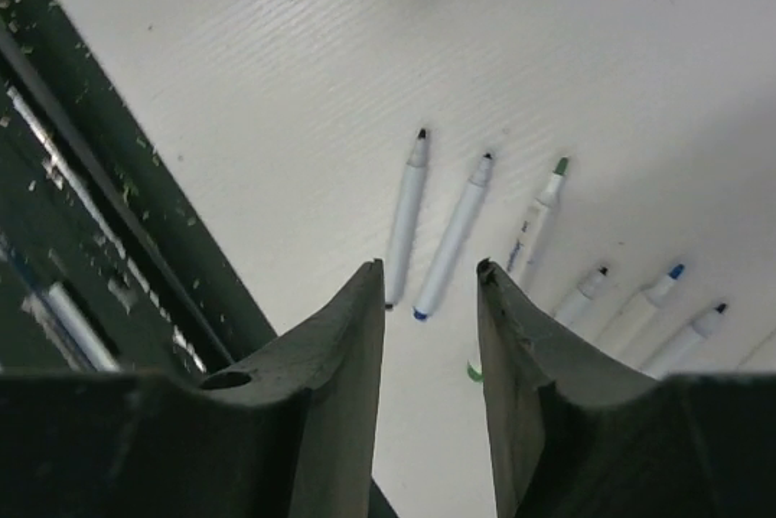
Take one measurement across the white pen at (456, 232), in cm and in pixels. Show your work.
Physical span ≈ 8.4 cm
Edges: (419, 319), (490, 155)
Apparent span = √((490 - 419)² + (319 - 155)²) = 179 px
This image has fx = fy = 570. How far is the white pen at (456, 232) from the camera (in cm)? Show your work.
Depth = focal length × physical span / apparent span = 570 × 8.4 / 179 = 26.7 cm
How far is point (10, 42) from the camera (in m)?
0.273
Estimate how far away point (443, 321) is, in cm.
26.6
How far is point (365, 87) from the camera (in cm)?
24.2
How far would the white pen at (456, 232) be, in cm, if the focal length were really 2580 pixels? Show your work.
Depth = focal length × physical span / apparent span = 2580 × 8.4 / 179 = 121.1 cm
